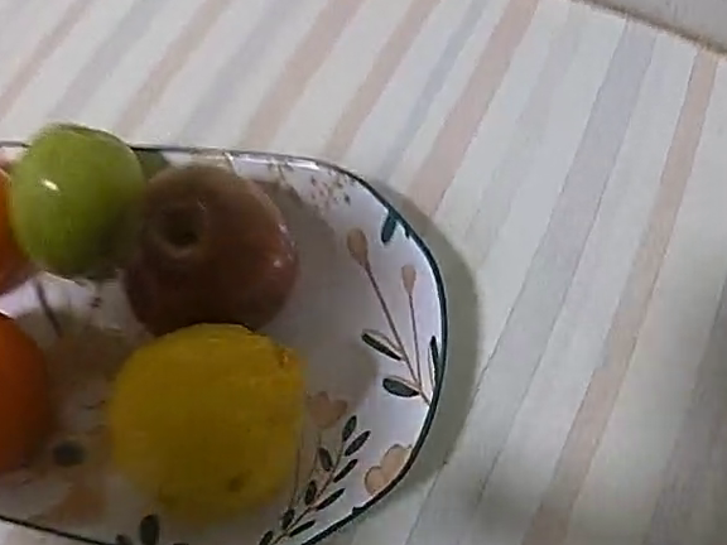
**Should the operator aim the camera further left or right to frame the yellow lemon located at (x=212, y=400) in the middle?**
left

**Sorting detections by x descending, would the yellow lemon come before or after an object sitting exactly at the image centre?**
after

